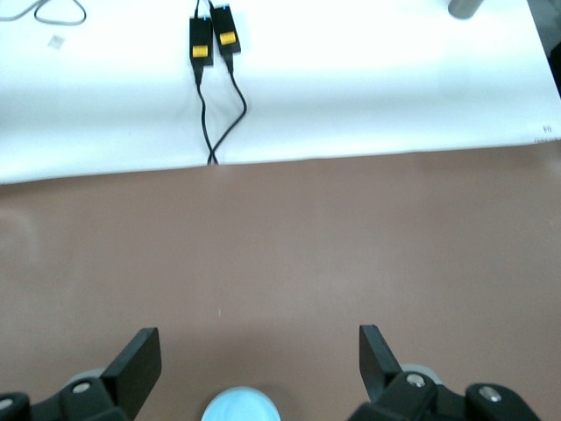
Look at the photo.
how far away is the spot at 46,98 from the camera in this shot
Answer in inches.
27.4 in
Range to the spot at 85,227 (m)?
0.615 m
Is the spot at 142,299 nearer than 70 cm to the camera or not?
yes
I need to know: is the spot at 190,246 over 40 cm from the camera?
yes
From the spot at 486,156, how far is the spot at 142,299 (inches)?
27.4 in
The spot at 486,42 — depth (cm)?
74.8 cm
